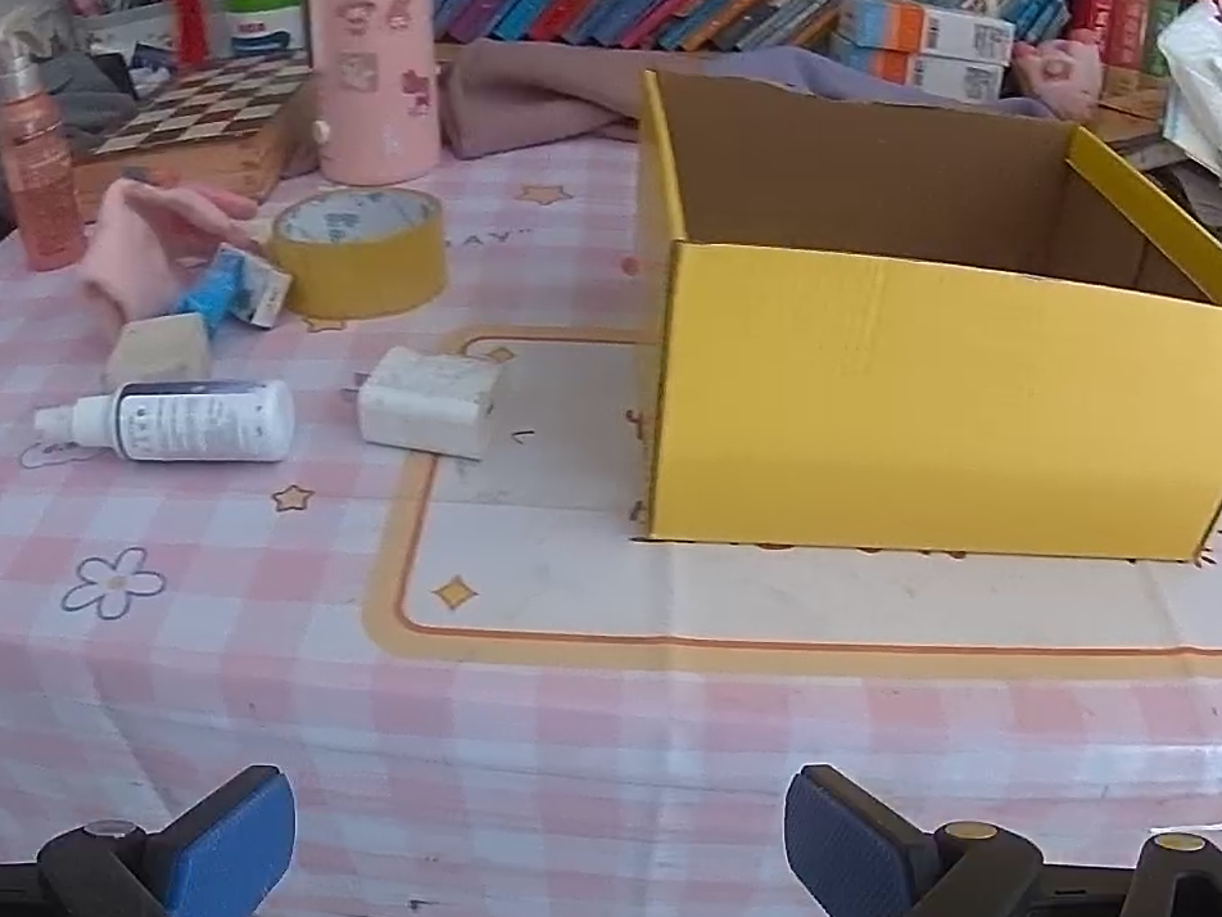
<question>If you stood where the camera is, facing the same way, which way, left or right, would you turn your head to look straight at the yellow tape roll?</question>
<answer>Left</answer>
<question>If someone subtracted the length of the white charger from the length of the open yellow cardboard box near column 938, row 400 and got a negative number, did they make an error?</question>
<answer>Yes</answer>
<question>As the camera sees it, on which side, left or right, is the white charger free to be touched without a sideways swipe also catching the pink glove?</question>
<answer>Right</answer>
<question>Which one, the pink glove or the yellow tape roll, is not the leftmost of the two?</question>
<answer>The yellow tape roll</answer>
<question>If a crop box centered on the white charger were slid until it was centered on the white spray bottle near column 181, row 421, would it slide left or right?</question>
<answer>Left</answer>
<question>At the same distance, could all of the white charger be captured in a frame sized to just contain the open yellow cardboard box near column 938, row 400?</question>
<answer>Yes</answer>
